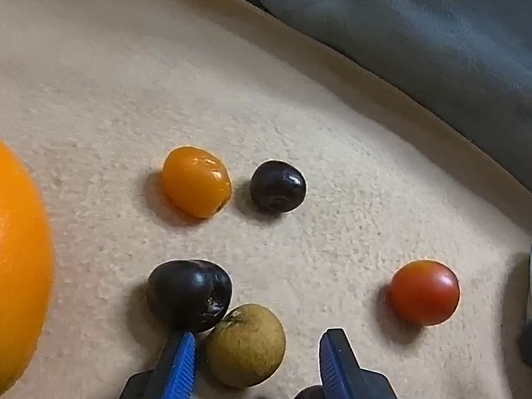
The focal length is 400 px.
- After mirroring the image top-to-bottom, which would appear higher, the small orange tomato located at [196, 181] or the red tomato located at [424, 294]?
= the red tomato
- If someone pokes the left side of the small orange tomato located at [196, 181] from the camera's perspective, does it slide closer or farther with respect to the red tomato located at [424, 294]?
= closer
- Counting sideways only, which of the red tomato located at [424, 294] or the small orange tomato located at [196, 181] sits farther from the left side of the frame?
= the red tomato
